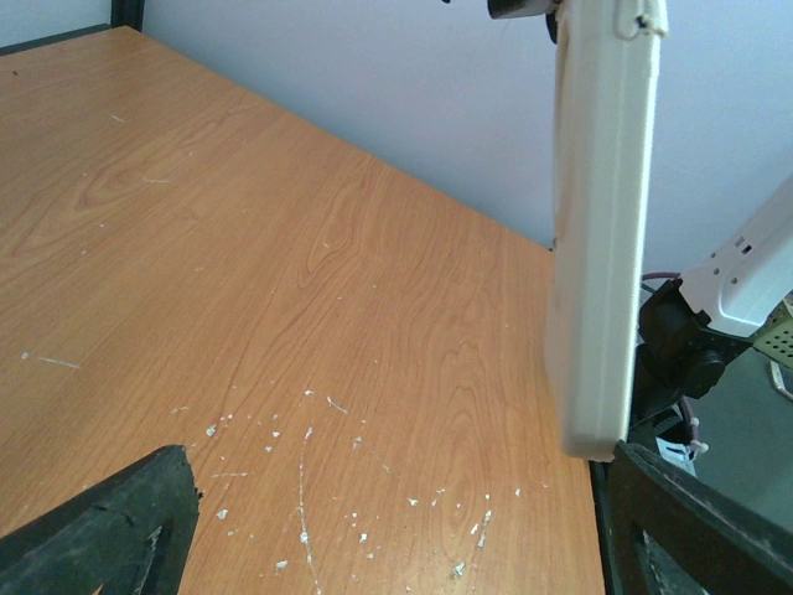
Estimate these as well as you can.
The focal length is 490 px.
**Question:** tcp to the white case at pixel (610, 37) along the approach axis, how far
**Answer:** Approximately 20 millimetres.

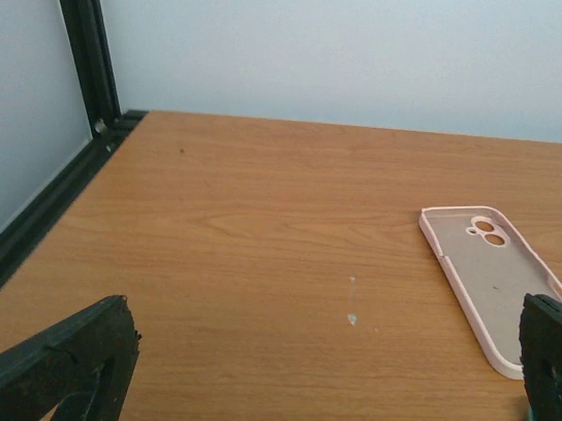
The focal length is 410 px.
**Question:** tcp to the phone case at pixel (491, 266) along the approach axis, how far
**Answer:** Approximately 179 millimetres.

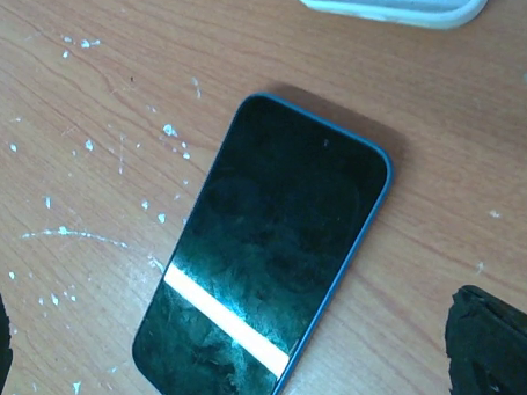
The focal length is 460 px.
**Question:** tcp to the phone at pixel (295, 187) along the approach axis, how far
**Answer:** Approximately 84 millimetres.

